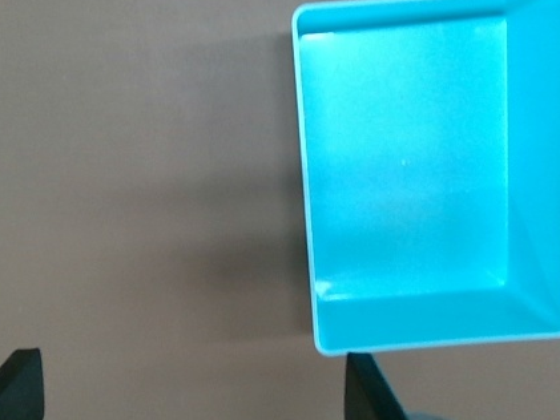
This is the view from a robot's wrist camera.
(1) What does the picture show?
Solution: An empty, bright blue open container sits on a plain grey-brown surface, with dark gripper fingers at the bottom edge.
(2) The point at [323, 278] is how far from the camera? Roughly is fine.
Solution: The point at [323, 278] sits about 0.59 metres away.
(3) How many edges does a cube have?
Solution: Twelve edges
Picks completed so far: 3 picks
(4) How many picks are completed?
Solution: 3 picks have been completed.
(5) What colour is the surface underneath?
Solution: Grey-brown
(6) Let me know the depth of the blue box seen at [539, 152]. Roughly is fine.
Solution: 0.52 metres, roughly.
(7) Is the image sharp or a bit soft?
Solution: A bit soft
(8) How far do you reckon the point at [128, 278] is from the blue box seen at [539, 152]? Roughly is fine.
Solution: approx 0.45 metres
